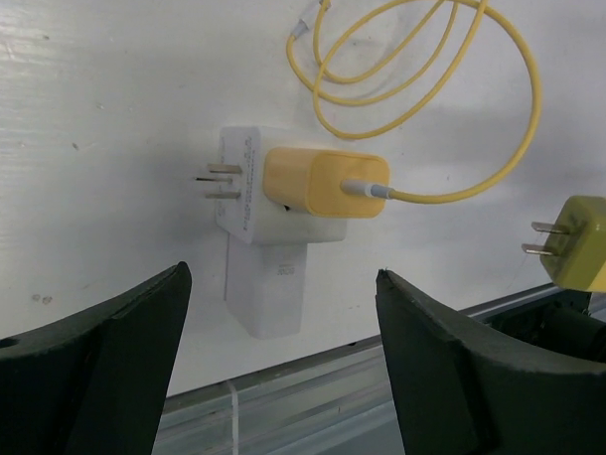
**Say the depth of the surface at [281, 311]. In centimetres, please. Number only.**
22.1

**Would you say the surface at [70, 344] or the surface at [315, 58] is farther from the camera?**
surface at [315, 58]

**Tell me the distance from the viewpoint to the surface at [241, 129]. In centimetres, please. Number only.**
20.6

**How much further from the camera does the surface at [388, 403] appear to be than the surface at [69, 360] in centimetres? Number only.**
30.0

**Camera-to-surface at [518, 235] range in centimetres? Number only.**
42.1

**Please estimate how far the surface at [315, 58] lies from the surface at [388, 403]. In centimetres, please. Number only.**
31.3

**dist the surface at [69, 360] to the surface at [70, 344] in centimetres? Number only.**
0.4

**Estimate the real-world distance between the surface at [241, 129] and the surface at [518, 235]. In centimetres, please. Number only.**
34.7

